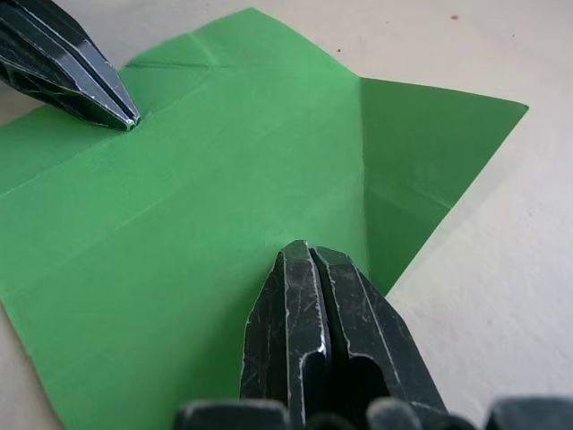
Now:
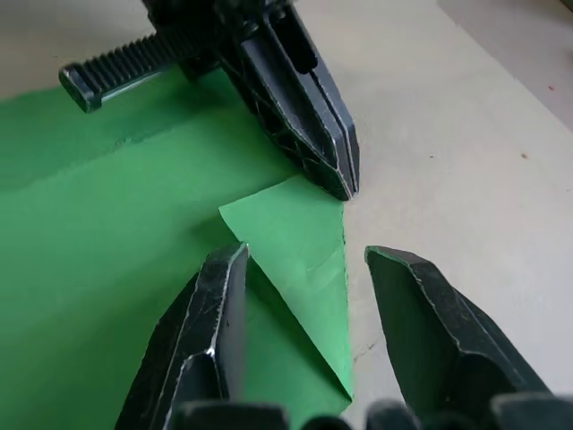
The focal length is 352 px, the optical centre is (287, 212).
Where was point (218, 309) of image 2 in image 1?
on the gripper
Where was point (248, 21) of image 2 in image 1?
out of view
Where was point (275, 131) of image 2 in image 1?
moved
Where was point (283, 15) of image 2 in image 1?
out of view
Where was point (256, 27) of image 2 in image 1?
out of view
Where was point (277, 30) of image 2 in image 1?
out of view
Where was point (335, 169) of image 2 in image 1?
moved
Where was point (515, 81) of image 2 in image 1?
out of view
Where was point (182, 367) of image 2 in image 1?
on the gripper
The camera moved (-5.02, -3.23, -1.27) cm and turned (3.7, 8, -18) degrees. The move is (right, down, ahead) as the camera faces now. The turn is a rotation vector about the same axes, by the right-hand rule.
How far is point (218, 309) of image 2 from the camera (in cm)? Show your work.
In image 1: it moves with the camera, so can't triangulate
Depth by eye ≈ 6.7 cm
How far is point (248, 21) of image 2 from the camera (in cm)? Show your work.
In image 1: out of view, so can't triangulate
Depth by eye ≈ 11.2 cm
